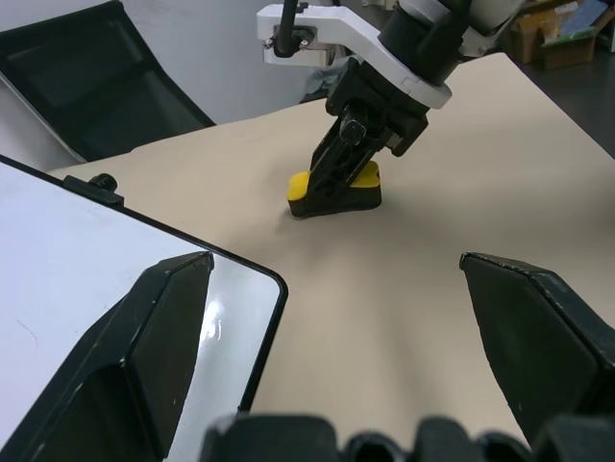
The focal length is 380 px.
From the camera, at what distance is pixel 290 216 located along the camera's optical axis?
13.14 inches

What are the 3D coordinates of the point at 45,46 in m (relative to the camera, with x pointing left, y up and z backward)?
(0.534, 0.379, -0.775)

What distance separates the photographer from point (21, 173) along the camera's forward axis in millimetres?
203

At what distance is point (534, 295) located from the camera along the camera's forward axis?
2.81 inches

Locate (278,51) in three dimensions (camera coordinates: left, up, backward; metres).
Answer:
(0.016, 0.104, -0.221)

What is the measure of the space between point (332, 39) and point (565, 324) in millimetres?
200

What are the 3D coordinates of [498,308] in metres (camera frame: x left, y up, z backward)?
(-0.043, -0.017, -0.084)

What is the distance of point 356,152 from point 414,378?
0.502 feet

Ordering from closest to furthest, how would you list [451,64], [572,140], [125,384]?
[125,384]
[451,64]
[572,140]

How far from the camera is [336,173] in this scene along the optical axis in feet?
0.939

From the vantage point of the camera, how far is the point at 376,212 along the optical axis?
0.992ft

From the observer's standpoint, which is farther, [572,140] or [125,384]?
[572,140]

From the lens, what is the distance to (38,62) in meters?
0.765

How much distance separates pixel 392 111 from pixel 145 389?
0.726ft

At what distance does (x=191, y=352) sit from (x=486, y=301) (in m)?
0.069

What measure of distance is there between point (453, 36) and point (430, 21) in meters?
0.015

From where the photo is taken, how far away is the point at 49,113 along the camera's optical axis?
76.7 centimetres

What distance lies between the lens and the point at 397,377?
190 mm

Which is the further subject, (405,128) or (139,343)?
(405,128)

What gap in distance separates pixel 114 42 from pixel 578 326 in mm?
1030

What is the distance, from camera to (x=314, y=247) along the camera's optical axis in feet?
0.954

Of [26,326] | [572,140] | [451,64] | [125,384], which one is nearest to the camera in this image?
[125,384]

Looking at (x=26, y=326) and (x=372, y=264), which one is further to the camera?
(x=372, y=264)
